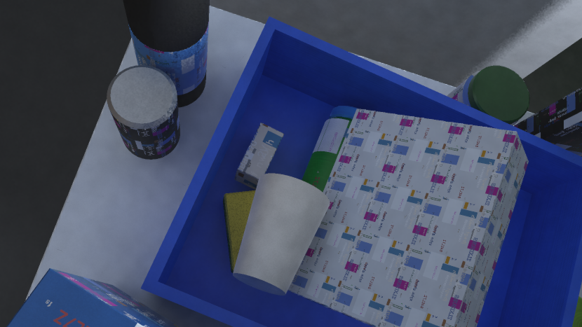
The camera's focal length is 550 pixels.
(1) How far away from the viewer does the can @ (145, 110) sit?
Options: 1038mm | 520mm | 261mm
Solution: 520mm
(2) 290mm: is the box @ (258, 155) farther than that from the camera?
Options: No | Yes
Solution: Yes
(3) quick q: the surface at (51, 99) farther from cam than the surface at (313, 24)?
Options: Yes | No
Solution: Yes
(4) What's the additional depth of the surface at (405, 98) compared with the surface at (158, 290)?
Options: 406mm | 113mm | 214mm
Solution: 113mm
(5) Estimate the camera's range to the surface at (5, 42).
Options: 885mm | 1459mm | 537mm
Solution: 1459mm
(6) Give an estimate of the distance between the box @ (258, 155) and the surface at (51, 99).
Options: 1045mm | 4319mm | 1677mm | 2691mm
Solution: 1045mm
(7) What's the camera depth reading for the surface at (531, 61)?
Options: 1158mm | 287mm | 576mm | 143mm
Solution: 1158mm
